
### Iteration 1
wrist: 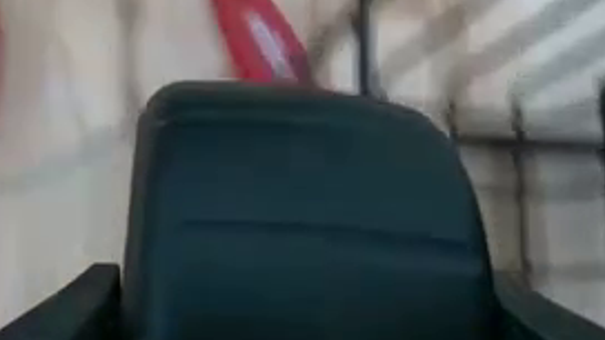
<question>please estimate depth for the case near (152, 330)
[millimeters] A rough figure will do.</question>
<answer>82 mm</answer>
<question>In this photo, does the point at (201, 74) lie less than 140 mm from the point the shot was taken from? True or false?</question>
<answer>false</answer>
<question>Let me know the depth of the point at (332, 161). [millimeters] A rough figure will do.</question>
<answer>96 mm</answer>

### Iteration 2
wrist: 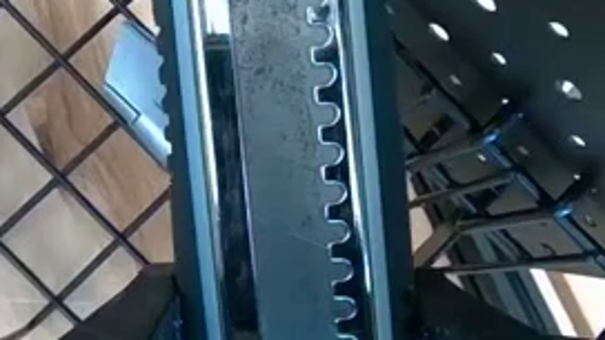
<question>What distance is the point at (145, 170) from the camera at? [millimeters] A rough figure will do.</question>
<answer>268 mm</answer>
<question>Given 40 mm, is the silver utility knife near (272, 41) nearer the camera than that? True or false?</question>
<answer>false</answer>
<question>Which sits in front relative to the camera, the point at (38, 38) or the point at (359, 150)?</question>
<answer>the point at (359, 150)</answer>

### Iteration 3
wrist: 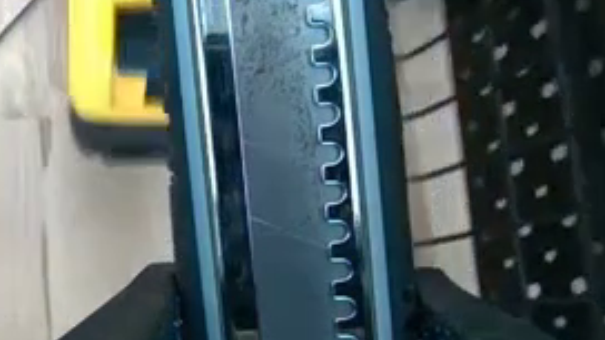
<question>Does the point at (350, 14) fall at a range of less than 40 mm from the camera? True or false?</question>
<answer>false</answer>
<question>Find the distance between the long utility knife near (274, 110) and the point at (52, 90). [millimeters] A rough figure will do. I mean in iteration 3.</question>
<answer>244 mm</answer>

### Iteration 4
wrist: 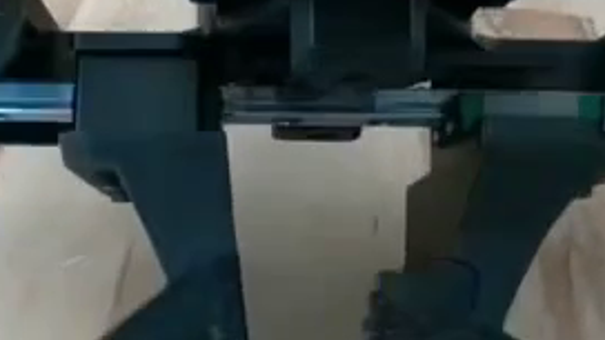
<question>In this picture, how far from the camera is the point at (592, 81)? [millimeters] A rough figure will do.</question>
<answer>149 mm</answer>
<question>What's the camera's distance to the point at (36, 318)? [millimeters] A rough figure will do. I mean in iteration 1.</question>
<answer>82 mm</answer>
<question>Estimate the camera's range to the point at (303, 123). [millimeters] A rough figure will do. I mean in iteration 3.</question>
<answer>94 mm</answer>
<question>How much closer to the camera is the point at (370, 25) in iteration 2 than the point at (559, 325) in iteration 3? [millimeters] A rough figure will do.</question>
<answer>204 mm</answer>
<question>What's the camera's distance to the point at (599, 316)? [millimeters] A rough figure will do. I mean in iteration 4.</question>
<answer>181 mm</answer>
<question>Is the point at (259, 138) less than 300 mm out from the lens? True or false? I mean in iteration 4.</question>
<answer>true</answer>
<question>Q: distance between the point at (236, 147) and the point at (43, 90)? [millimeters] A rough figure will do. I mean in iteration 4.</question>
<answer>86 mm</answer>
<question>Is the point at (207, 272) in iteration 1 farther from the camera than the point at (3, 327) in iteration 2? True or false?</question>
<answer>false</answer>
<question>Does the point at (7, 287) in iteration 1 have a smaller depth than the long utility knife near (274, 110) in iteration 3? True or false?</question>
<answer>false</answer>
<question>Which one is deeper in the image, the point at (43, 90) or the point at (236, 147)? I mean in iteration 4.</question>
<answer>the point at (236, 147)</answer>
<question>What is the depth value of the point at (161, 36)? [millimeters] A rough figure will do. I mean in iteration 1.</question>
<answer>287 mm</answer>
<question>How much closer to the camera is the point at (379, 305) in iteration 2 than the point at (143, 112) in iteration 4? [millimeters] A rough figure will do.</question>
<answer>30 mm</answer>
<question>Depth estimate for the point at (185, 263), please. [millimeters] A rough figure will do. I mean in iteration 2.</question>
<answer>94 mm</answer>
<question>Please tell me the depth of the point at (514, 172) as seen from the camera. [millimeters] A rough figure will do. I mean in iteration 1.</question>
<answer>314 mm</answer>
